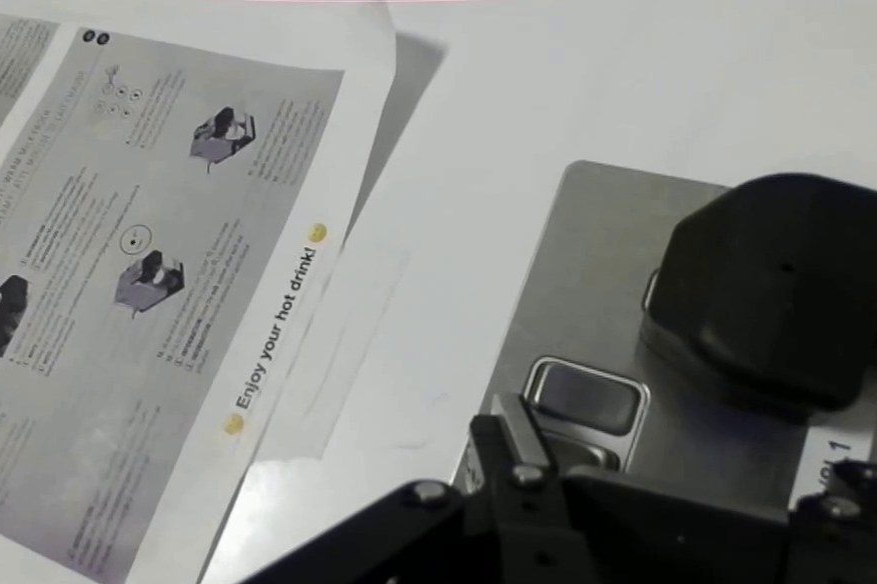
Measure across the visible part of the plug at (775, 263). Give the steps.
Real size ≈ 4.9 cm
Edge pixels: (743, 384), (800, 173)
Size in the image = √((800 - 743)² + (384 - 173)²) = 219 px
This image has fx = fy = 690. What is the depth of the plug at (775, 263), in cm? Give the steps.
Distance from the camera = focal length × real size / size in the image = 690 × 4.9 / 219 = 15.4 cm
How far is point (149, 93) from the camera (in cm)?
24.5
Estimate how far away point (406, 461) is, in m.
0.18
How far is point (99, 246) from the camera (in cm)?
23.1
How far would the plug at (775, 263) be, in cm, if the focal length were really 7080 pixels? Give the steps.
Distance from the camera = focal length × real size / size in the image = 7080 × 4.9 / 219 = 158.4 cm
